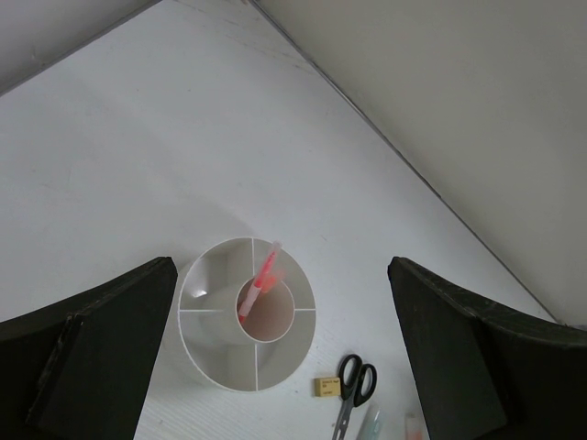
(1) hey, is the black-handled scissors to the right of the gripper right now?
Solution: yes
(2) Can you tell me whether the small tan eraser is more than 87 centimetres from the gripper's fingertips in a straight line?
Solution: no
